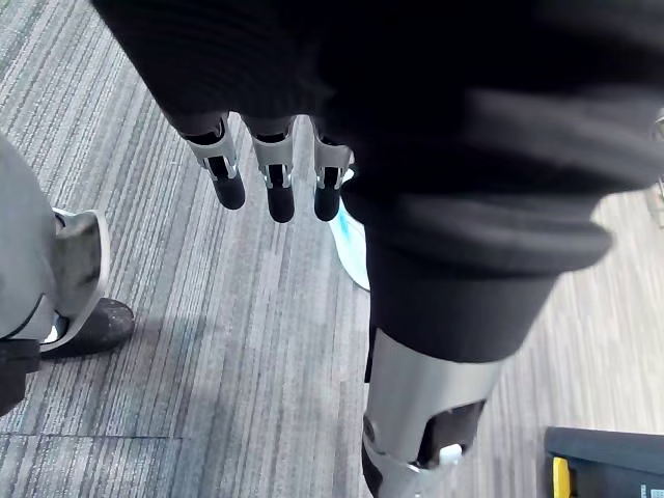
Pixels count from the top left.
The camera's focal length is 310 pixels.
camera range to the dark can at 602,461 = 83.2 centimetres
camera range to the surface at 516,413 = 88.9 centimetres
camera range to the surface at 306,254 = 54.7 centimetres
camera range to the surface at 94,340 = 34.5 centimetres
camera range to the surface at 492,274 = 6.1 centimetres
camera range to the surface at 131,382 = 37.0 centimetres
